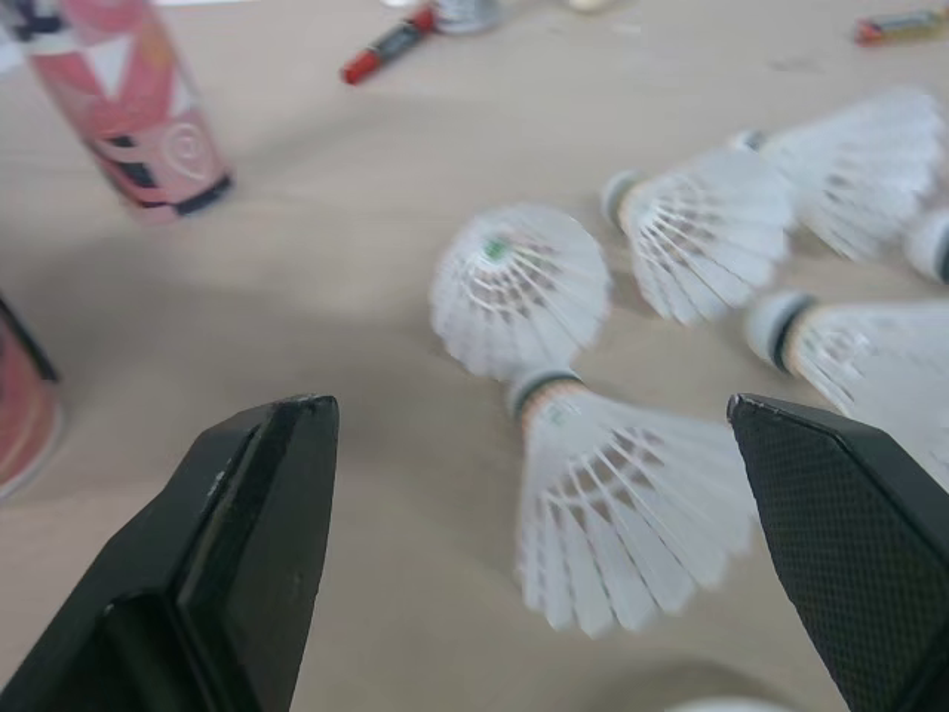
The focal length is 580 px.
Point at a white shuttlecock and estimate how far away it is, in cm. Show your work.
Location: (519, 297)
Opposite edges: (431, 310), (606, 268)
Size in the image = √((606 - 431)² + (310 - 268)²) = 180 px
Actual size ≈ 7.3 cm
Distance from the camera = focal length × actual size / size in the image = 580 × 7.3 / 180 = 23.5 cm
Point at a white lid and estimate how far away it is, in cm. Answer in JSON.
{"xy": [773, 312], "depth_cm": 20.6}
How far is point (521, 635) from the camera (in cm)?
14.1
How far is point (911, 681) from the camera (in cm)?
6.1
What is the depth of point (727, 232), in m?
0.236
